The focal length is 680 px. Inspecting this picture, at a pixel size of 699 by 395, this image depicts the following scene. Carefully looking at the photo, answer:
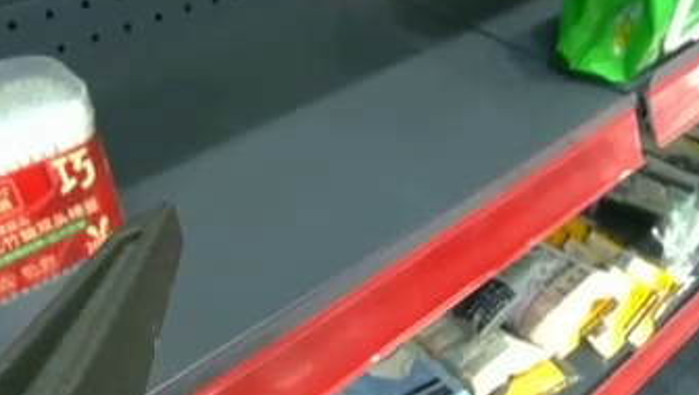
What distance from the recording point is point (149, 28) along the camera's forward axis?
1.835 ft

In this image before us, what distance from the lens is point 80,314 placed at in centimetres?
10.0

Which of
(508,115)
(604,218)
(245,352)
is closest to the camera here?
(245,352)

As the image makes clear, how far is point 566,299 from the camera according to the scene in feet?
2.54

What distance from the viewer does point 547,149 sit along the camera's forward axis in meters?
0.40

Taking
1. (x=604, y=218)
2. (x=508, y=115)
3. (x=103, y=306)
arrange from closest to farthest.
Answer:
(x=103, y=306)
(x=508, y=115)
(x=604, y=218)

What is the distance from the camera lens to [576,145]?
16.49 inches

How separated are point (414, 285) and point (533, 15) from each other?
0.30 meters

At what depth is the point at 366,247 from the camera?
0.34 metres

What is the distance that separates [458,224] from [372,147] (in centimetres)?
8.1

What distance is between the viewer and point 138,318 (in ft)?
0.36

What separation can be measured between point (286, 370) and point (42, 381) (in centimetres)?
23.4

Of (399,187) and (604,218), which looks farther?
(604,218)

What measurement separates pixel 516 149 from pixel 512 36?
159mm

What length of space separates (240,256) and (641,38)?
0.29m

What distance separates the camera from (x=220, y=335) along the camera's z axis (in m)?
0.31

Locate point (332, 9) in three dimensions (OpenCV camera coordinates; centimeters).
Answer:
(-1.4, -15.7, 59.7)

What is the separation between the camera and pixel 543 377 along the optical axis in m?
0.76

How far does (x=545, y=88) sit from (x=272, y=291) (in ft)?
0.81

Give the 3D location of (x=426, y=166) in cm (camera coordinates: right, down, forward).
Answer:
(4.5, -1.8, 39.8)

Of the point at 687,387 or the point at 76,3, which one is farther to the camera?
the point at 687,387

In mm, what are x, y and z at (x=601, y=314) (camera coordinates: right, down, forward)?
(300, 139, 789)

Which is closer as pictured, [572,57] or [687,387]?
[572,57]
